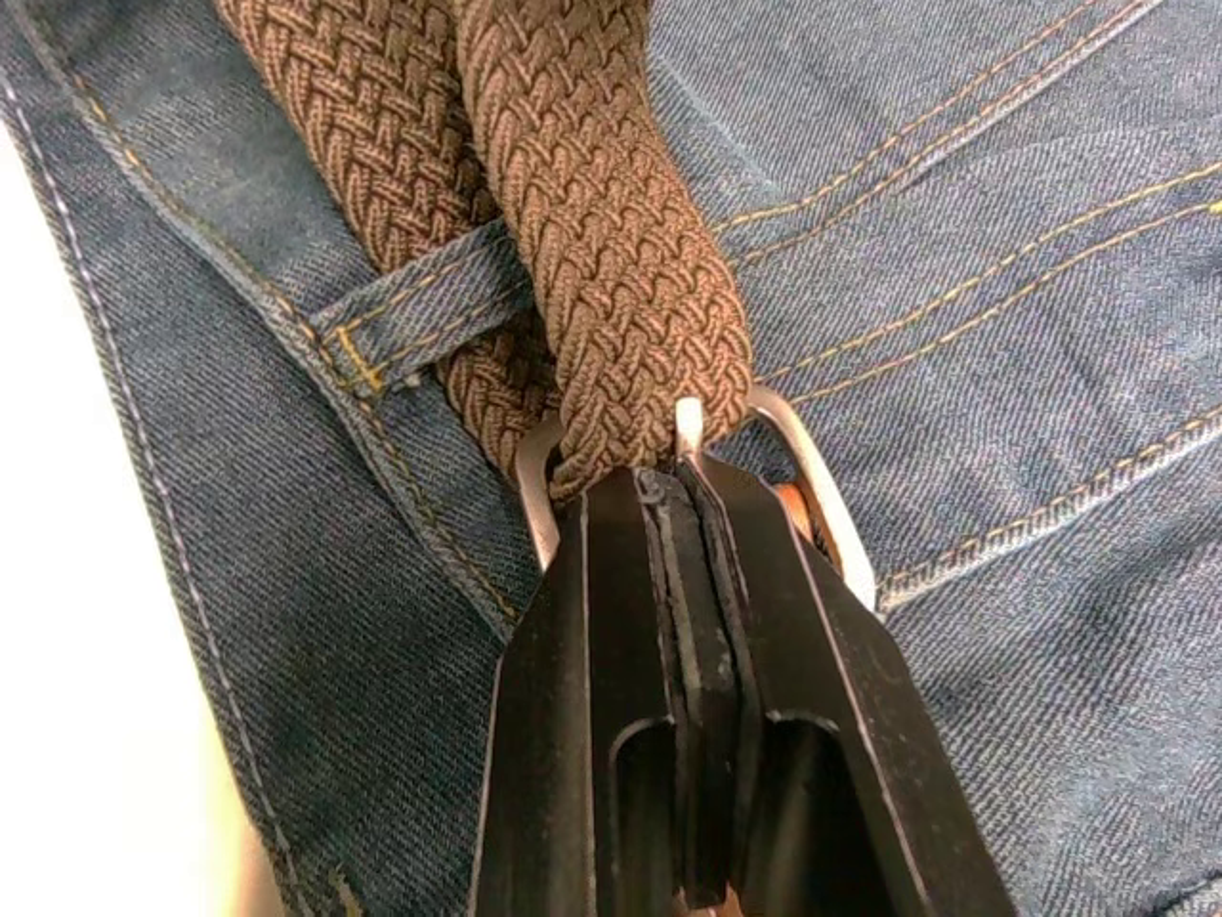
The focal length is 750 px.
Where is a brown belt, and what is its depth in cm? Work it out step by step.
Location: (440, 113)
Edges: (382, 269), (649, 110)
Size in pixels = √((649 - 382)² + (269 - 110)²) = 311 px
Real size ≈ 4.5 cm
Depth = focal length · real size / size in pixels = 750 · 4.5 / 311 = 10.9 cm
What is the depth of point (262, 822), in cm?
9.9
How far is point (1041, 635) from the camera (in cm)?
11.0
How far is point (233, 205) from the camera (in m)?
0.123
